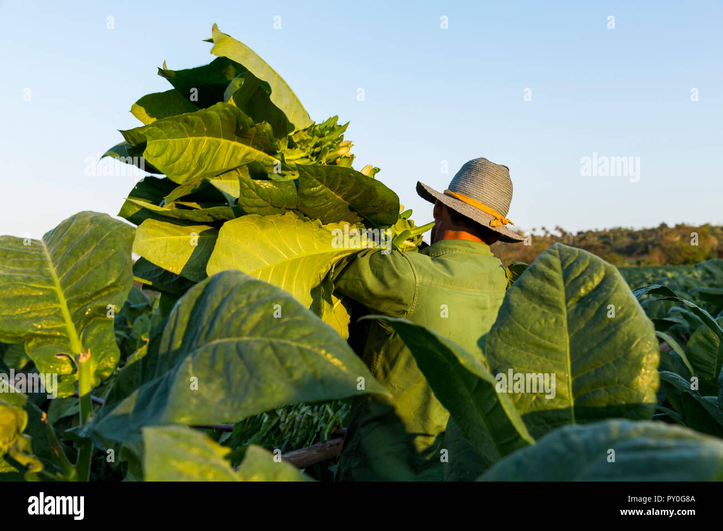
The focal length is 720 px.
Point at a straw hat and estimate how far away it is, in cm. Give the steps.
Location: (479, 196)
Endpoints: (418, 181), (523, 238)
Size in the image = sqrt((523 - 418)**2 + (238 - 181)**2) = 119 px
Real size ~ 36.7 cm
Depth = focal length * real size / size in the image = 720 * 36.7 / 119 = 222.1 cm
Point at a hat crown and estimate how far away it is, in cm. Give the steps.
Location: (484, 184)
Endpoints: (457, 171), (511, 197)
Size in the image = sqrt((511 - 457)**2 + (197 - 171)**2) = 60 px
Real size ~ 18.4 cm
Depth = focal length * real size / size in the image = 720 * 18.4 / 60 = 220.8 cm
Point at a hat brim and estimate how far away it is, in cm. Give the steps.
Location: (467, 213)
Endpoints: (416, 185), (522, 240)
Size in the image = sqrt((522 - 416)**2 + (240 - 185)**2) = 119 px
Real size ~ 35.4 cm
Depth = focal length * real size / size in the image = 720 * 35.4 / 119 = 214.2 cm
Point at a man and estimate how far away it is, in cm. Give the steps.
Location: (432, 303)
Endpoints: (369, 479), (482, 158)
Size in the image = sqrt((482 - 369)**2 + (479 - 158)**2) = 340 px
Real size ~ 87.5 cm
Depth = focal length * real size / size in the image = 720 * 87.5 / 340 = 185.3 cm
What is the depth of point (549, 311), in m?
1.097
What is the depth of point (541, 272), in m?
1.114
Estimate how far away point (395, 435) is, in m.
1.809
